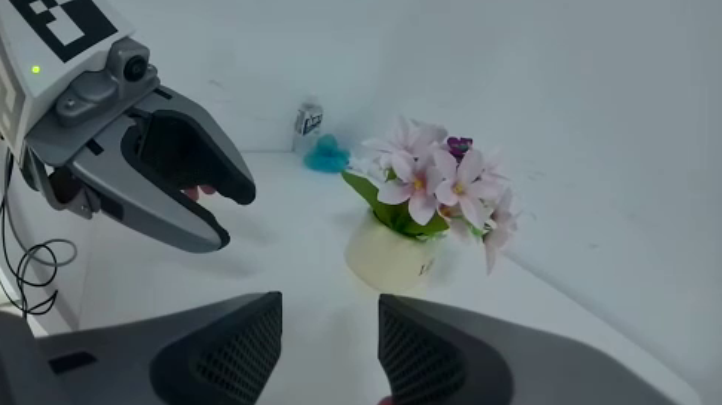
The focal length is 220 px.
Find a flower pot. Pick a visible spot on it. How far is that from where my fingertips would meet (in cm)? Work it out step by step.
Where the fingertips would meet: pixel (317, 294), depth ≈ 10.7 cm
Flower pot: pixel (392, 263), depth ≈ 24.3 cm
Forward = object depth - fingertip depth = 24.3 - 10.7 = 13.6 cm
Right of the fingertips ≈ 7.6 cm
Down from the fingertips ≈ 3.1 cm
Distance = √(forward² + right² + down²) = √(13.6² + 7.6² + 3.1²) = 15.9 cm
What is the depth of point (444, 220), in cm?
18.7
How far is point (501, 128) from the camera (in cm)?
37.6
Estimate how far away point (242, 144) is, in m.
0.601
